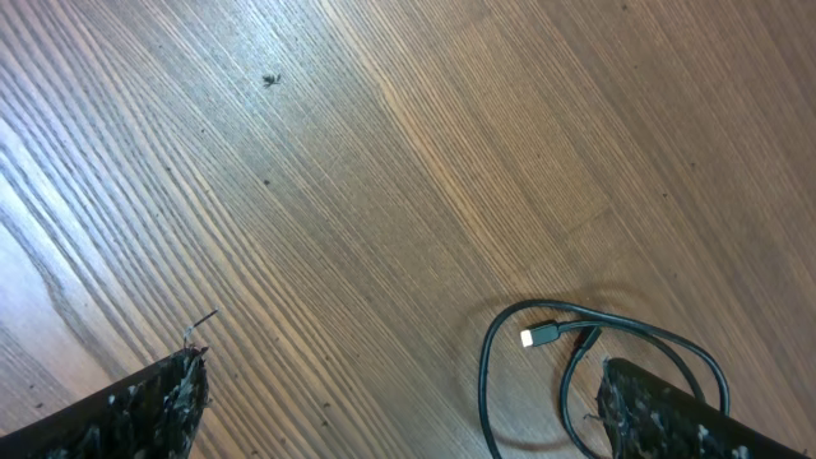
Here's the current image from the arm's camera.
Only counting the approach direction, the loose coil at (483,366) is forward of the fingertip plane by 15 centimeters.
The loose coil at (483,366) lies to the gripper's right.
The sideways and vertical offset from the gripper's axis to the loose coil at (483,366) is 5 centimeters right and 15 centimeters down.
